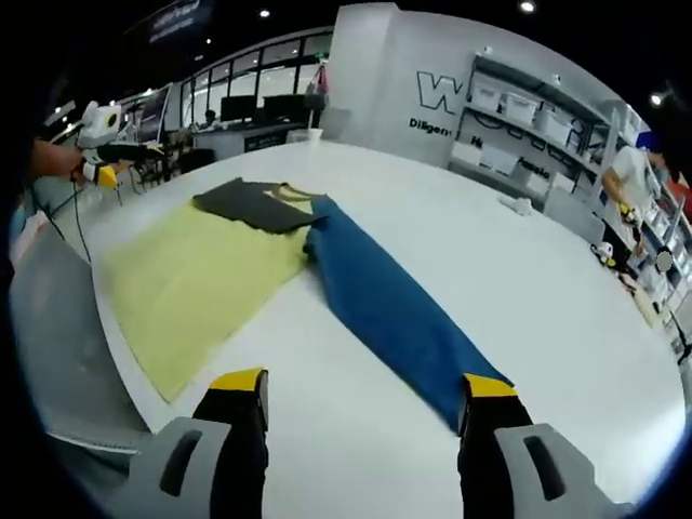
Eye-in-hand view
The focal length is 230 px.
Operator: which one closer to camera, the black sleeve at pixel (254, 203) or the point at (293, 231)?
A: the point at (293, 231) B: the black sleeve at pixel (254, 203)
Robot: A
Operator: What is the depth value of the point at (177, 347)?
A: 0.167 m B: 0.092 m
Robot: A
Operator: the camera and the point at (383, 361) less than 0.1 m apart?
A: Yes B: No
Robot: B
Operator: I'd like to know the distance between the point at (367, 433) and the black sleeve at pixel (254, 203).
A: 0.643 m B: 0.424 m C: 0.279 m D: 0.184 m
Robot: B
